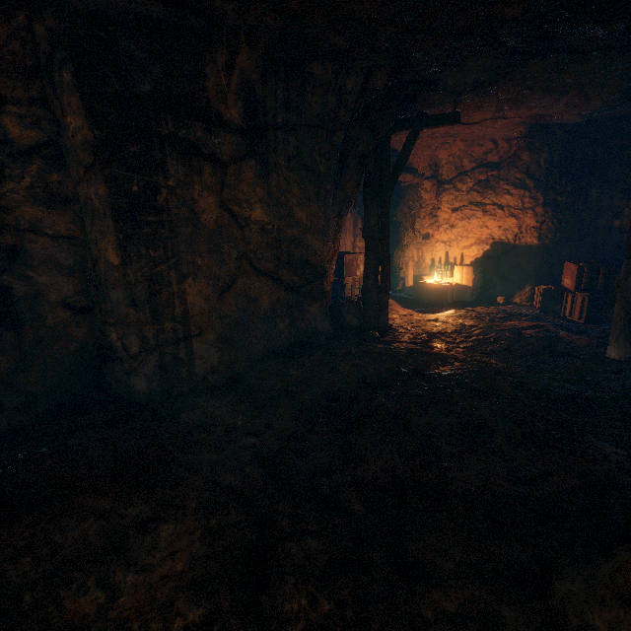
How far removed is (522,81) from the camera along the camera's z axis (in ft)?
17.0

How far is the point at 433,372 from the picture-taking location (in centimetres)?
491

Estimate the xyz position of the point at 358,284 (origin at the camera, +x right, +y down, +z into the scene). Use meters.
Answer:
(1.38, -1.00, 10.16)

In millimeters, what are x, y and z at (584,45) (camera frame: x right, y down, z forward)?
(3689, -3703, 4332)

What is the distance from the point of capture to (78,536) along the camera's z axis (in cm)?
224

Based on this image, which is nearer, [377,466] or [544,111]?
[377,466]

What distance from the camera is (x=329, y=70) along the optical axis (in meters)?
4.54

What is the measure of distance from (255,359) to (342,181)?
12.5ft

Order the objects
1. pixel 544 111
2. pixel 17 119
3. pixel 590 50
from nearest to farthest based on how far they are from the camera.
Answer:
pixel 17 119, pixel 590 50, pixel 544 111

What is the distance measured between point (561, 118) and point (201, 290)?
8.86 metres

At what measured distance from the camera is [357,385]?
4.66 meters

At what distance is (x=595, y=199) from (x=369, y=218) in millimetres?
6108

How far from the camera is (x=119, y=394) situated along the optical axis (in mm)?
4523

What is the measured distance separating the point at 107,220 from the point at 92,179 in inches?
20.4

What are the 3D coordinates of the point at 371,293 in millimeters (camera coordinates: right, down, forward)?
(1202, -479, 6809)

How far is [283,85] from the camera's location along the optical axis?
4672 mm

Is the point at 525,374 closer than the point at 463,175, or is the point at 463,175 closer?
the point at 525,374

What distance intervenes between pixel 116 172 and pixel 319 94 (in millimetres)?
3167

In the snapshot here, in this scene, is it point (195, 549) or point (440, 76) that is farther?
point (440, 76)

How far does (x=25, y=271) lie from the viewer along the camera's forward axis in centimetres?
439

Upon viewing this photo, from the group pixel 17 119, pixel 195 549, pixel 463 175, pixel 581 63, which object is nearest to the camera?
pixel 195 549

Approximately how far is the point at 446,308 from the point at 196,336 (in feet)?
24.2

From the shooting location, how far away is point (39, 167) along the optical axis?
13.4ft
